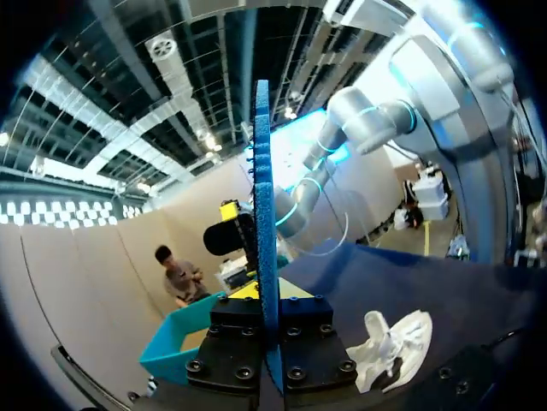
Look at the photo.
How much distance separates the camera from the insole at column 266, row 215? Answer: 7 cm
How much distance separates the camera from point column 213, row 115? Answer: 548 cm
How much distance separates the camera from point column 139, row 228? Answer: 202 cm
How much distance separates the camera from point column 161, row 340? Answer: 45 cm
How much distance separates the camera from point column 128, row 284? Answer: 153 cm
How much distance separates the camera from point column 207, row 62? Answer: 350 cm
Tell me the distance from the viewpoint to point column 191, row 139. Answer: 575 cm
